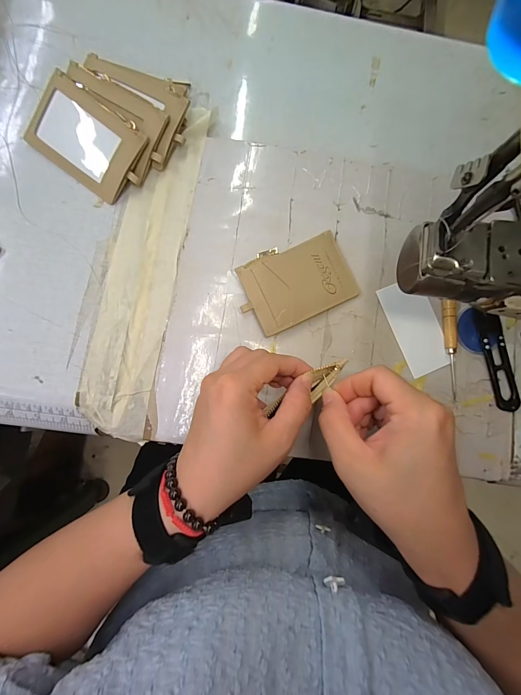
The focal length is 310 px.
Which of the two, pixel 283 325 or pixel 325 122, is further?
pixel 325 122

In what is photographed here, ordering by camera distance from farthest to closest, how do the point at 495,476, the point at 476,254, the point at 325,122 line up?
the point at 325,122
the point at 495,476
the point at 476,254

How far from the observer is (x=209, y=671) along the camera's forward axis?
171 millimetres

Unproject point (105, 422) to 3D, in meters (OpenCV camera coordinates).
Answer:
(-0.147, 0.071, 0.294)

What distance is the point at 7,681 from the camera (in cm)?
18.0

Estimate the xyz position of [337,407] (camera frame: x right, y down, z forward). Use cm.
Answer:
(5.5, 4.2, 21.9)

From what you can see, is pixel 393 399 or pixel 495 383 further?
pixel 495 383

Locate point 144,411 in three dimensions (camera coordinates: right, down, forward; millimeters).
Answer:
(-112, 61, 298)

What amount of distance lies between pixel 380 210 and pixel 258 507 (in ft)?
1.18

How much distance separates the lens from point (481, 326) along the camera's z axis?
32.5 cm

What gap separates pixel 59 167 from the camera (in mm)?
317

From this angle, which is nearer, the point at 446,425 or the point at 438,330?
the point at 446,425

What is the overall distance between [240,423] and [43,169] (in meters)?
0.34

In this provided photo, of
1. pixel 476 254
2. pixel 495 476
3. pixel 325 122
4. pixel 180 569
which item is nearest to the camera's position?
pixel 476 254

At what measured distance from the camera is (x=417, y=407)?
179 millimetres

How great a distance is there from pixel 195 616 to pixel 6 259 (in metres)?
0.35

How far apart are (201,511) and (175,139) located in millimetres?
341

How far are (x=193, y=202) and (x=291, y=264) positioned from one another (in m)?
0.12

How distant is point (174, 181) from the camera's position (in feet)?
1.06

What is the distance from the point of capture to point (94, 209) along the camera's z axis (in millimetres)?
317

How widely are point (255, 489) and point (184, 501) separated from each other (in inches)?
8.03

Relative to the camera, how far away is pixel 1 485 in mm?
560

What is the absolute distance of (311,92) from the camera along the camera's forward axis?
358mm
